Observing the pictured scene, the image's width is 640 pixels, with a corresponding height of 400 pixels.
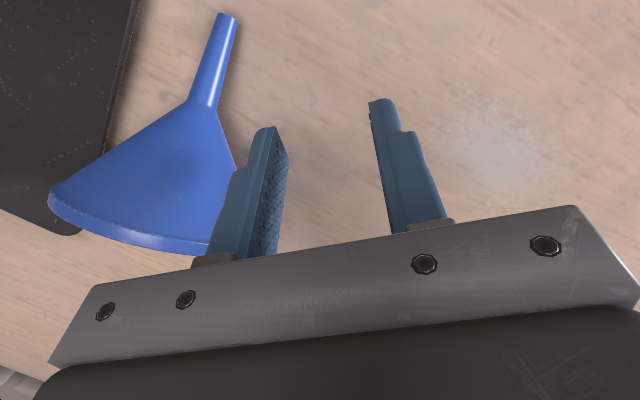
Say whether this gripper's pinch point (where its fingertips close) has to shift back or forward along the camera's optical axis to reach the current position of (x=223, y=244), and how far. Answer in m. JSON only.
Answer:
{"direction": "back", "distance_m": 0.052}

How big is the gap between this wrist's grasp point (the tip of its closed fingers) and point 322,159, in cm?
8.3

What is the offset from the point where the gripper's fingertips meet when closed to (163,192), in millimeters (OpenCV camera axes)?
(-77, 27, 6)

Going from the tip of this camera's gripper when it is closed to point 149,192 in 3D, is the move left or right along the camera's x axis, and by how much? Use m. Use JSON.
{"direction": "left", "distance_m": 0.083}

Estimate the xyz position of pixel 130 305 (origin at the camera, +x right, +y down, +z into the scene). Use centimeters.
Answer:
(-4.3, 2.4, 7.5)

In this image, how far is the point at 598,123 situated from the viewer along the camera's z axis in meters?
0.21

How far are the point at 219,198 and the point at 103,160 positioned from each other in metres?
0.06

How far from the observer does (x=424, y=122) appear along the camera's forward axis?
0.714 ft

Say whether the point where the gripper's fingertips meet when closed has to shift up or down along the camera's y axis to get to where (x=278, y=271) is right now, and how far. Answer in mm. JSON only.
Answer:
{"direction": "down", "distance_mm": 46}

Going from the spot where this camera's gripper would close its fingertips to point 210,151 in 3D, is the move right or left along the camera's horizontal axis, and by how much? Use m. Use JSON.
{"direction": "left", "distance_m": 0.063}

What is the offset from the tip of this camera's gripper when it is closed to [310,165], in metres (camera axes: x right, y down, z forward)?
(-0.010, 0.006, 0.086)

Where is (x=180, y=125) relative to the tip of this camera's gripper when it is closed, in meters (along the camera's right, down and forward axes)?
(-0.078, -0.009, 0.027)

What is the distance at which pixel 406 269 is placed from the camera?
0.204ft

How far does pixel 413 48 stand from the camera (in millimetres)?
199

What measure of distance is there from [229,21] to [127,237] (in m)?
0.13

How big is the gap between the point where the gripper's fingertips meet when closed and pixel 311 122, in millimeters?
76

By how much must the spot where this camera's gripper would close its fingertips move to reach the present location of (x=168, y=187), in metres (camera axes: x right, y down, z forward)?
(-0.076, 0.025, 0.009)

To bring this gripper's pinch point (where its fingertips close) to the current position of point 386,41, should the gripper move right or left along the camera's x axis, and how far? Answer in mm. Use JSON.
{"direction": "right", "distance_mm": 37}

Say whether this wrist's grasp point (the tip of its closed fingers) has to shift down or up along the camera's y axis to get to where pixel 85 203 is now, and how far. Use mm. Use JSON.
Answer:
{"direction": "down", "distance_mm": 32}
